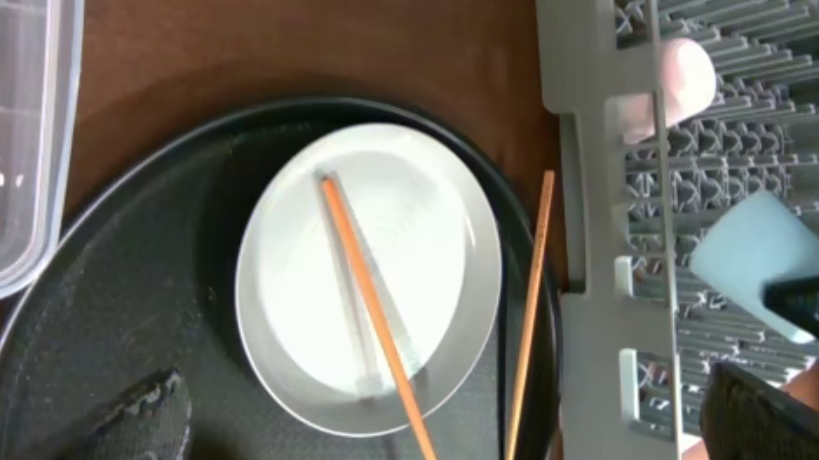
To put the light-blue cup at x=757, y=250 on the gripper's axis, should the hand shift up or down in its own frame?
Move the gripper down.
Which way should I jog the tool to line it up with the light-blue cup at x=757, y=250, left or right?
The answer is right.
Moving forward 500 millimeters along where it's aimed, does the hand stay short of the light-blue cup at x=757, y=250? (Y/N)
N.
